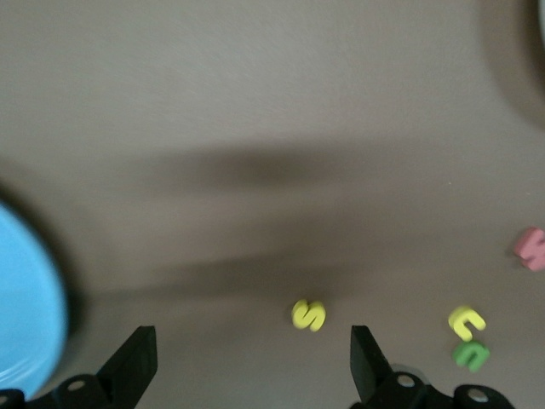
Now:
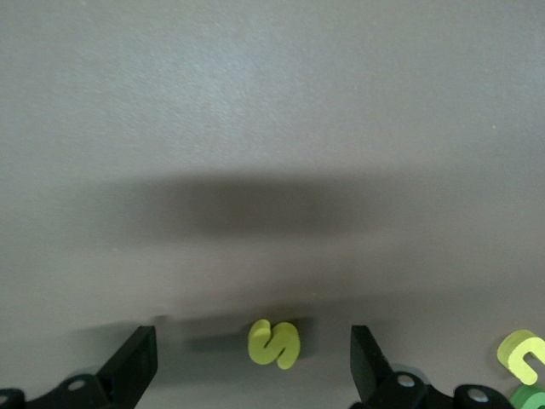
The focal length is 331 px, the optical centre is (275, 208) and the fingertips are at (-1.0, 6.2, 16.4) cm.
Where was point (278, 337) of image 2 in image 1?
[312, 310]
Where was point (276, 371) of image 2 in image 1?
[309, 333]
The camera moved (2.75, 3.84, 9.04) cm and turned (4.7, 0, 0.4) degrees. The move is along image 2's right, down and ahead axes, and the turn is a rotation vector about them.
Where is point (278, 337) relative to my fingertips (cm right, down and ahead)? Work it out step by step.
Match in image 1: (312, 310)
Lens distortion: small
With the camera's turn undone = (312, 310) rotated by (-4.7, 0, -0.4) degrees = (314, 340)
Disparity in x = 314 − 278 = 36 px
Pixels from centre = 314 − 275 = 39 px
Depth = (focal length × move right − pixels from centre × move ahead) ÷ disparity = (331 × 2.75 − 39 × 9.04) ÷ 36 = (910.25 − 352.56) ÷ 36 = 557.69 ÷ 36 = 15.5 cm
Right of the camera = (x − centre x) × depth ÷ focal length = (278 − 275) × 15.5 ÷ 331 = 0.1 cm
Down from the camera = (y − centre y) × depth ÷ focal length = (337 − 208) × 15.5 ÷ 331 = 6.0 cm
From the fingertips = (right, down, depth) − fingertips = (0.1, 6.0, 15.5) − (-1.0, 6.2, 16.4) = (1.1, -0.2, -0.9) cm
Is that point where the fingertips would close? yes
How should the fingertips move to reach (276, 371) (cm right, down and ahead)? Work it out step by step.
Match in image 1: (309, 333)
Lens distortion: small
With the camera's turn undone = (309, 333) rotated by (-4.7, 0, -0.4) degrees = (311, 365)
Disparity in x = 311 − 276 = 35 px
Pixels from centre = 311 − 275 = 36 px
Depth = (focal length × move right − pixels from centre × move ahead) ÷ disparity = (331 × 2.75 − 36 × 9.04) ÷ 35 = (910.25 − 325.44) ÷ 35 = 584.81 ÷ 35 = 16.7 cm
Right of the camera = (x − centre x) × depth ÷ focal length = (276 − 275) × 16.7 ÷ 331 = 0.1 cm
Down from the camera = (y − centre y) × depth ÷ focal length = (371 − 208) × 16.7 ÷ 331 = 8.2 cm
From the fingertips = (right, down, depth) − fingertips = (0.1, 8.2, 16.7) − (-1.0, 6.2, 16.4) = (1.1, 2.0, 0.3) cm
Is that point where the fingertips would close? no
